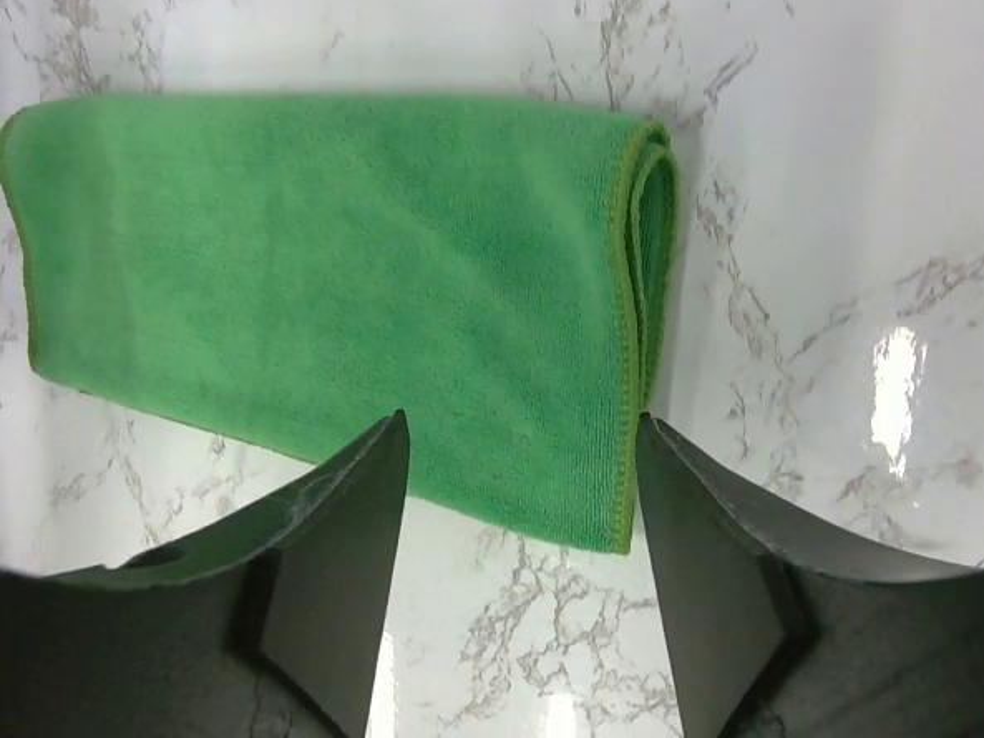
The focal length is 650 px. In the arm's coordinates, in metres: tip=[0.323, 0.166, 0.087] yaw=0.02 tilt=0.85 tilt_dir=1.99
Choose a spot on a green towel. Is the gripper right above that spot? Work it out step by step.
Green towel: at (286, 269)
Where the gripper would land: (594, 392)
Gap right in the picture ≈ -0.126 m
Gap up in the picture ≈ 0.039 m
Picture right, in the arm's axes = (cos(yaw), sin(yaw)) = (cos(0.02), sin(0.02)) = (1.000, 0.020)
Picture up, in the arm's axes = (-sin(yaw), cos(yaw)) = (-0.020, 1.000)
Move = gap right × picture right + gap up × picture up = -0.126 × (1.000, 0.020) + 0.039 × (-0.020, 1.000) = (-0.127, 0.036) m
New position = tip + move = (0.323, 0.166) + (-0.127, 0.036) = (0.196, 0.202) m
Distance to move = √((-0.127)² + 0.036²) = 0.132 m
Lined up (within 0.02 m)? 0.132 ≥ 0.02, so no
